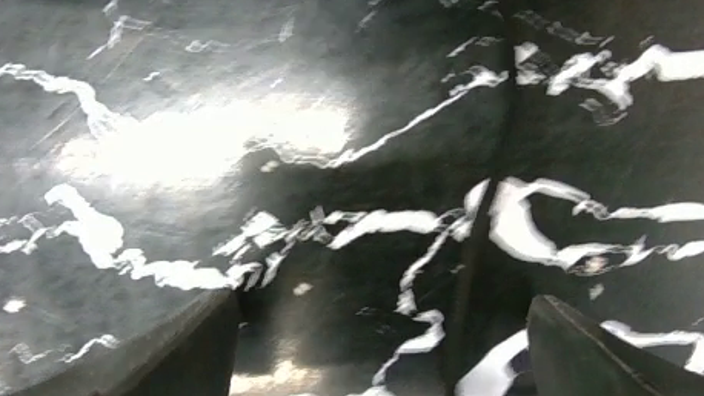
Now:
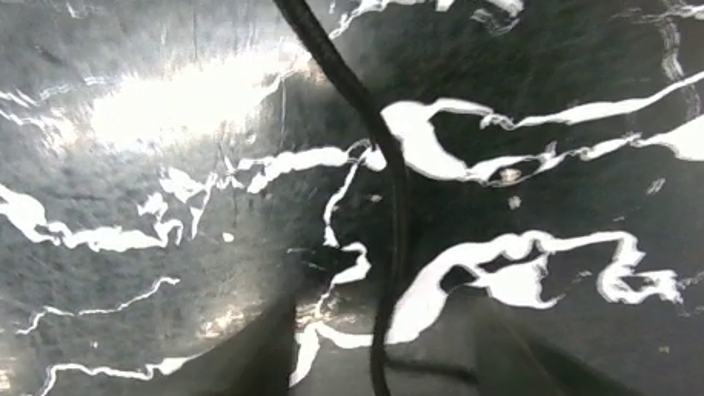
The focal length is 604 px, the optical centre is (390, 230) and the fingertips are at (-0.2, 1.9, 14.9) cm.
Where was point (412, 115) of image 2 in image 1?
[509, 191]
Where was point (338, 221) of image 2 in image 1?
[418, 287]
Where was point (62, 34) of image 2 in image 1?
[178, 65]
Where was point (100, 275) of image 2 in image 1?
[161, 311]
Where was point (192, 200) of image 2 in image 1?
[271, 247]
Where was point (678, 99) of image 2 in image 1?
out of view
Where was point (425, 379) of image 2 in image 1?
out of view
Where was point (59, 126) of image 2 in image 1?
[154, 154]
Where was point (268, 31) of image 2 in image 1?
[383, 90]
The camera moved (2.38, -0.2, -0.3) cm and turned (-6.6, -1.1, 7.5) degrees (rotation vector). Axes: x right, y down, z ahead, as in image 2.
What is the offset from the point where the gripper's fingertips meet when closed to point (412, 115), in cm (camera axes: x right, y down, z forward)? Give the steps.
In image 1: (509, 191)
Lens distortion: small
Corrected for the turn = (509, 191) rotated by (6.6, 1.1, -7.5) degrees = (512, 104)
Disparity in x = 512 − 412 = 100 px
Pixels from centre = 512 − 390 = 122 px
Depth = (focal length × move right − pixels from centre × move ahead) ÷ disparity = (604 × 2.38 − 122 × (-0.3)) ÷ 100 = (1437.52 − (-36.6)) ÷ 100 = 1474.12 ÷ 100 = 14.7 cm
Right of the camera = (x − centre x) × depth ÷ focal length = (412 − 390) × 14.7 ÷ 604 = 0.5 cm
Down from the camera = (y − centre y) × depth ÷ focal length = (115 − 230) × 14.7 ÷ 604 = -2.8 cm
Offset = (right, down, depth) − fingertips = (0.5, -2.8, 14.7) − (-0.2, 1.9, 14.9) = (0.7, -4.7, -0.2) cm
Between the fingers? no
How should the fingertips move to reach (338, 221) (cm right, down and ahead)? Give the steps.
In image 1: (418, 287)
Lens distortion: small
Corrected for the turn = (418, 287) rotated by (6.6, 1.1, -7.5) degrees = (432, 213)
Disparity in x = 432 − 338 = 94 px
Pixels from centre = 432 − 390 = 42 px
Depth = (focal length × move right − pixels from centre × move ahead) ÷ disparity = (604 × 2.38 − 42 × (-0.3)) ÷ 94 = (1437.52 − (-12.6)) ÷ 94 = 1450.12 ÷ 94 = 15.4 cm
Right of the camera = (x − centre x) × depth ÷ focal length = (338 − 390) × 15.4 ÷ 604 = -1.3 cm
Down from the camera = (y − centre y) × depth ÷ focal length = (221 − 230) × 15.4 ÷ 604 = -0.2 cm
Offset = (right, down, depth) − fingertips = (-1.3, -0.2, 15.4) − (-0.2, 1.9, 14.9) = (-1.1, -2.1, 0.5) cm
Between the fingers? no
